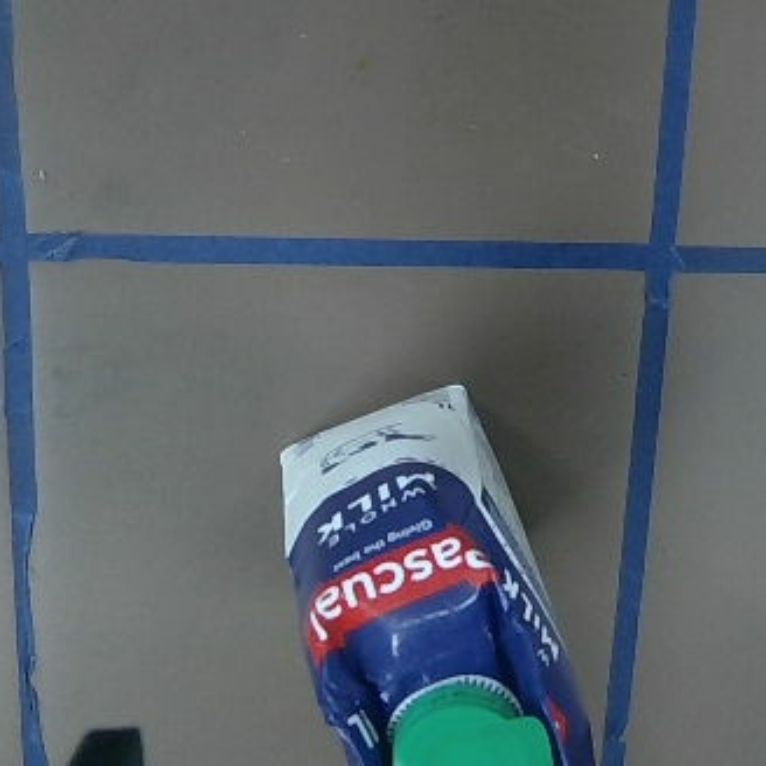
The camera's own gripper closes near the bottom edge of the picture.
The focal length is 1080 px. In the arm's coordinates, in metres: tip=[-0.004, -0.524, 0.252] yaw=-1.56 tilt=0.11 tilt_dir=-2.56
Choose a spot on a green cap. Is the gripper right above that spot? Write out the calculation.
Green cap: at (458, 764)
Going straight down, the gripper lands at: (410, 505)
Offset right in the image ≈ 0.007 m
Offset up in the image ≈ -0.043 m
Image right, in the arm's axes = (cos(yaw), sin(yaw)) = (cos(-1.56), sin(-1.56)) = (0.011, -1.000)
Image up, in the arm's axes = (-sin(yaw), cos(yaw)) = (1.000, 0.011)
Move = offset right · image right + offset up · image up = 0.007 · (0.011, -1.000) + (-0.043) · (1.000, 0.011) = (-0.043, -0.007) m
Goal = tip + move = (-0.004, -0.524) + (-0.043, -0.007) = (-0.047, -0.531) m
Length of the move = √((-0.043)² + (-0.007)²) = 0.044 m
Lined up (within 0.02 m)? 0.044 ≥ 0.02, so no
